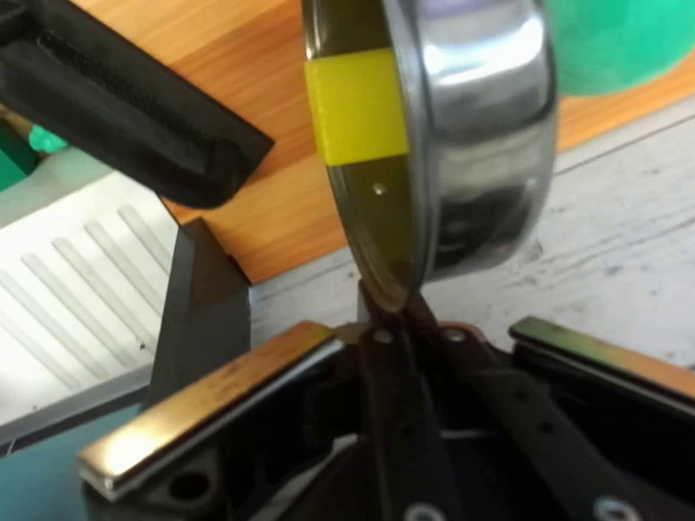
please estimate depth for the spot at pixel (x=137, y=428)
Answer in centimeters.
9.4 centimeters.
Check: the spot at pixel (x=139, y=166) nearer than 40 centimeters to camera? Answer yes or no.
Yes.
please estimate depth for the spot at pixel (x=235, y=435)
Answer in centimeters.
9.7 centimeters.
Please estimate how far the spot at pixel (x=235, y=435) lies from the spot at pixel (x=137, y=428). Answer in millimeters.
18 millimeters.
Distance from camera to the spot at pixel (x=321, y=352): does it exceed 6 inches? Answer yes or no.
No.
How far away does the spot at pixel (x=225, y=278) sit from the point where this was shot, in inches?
10.2 inches.
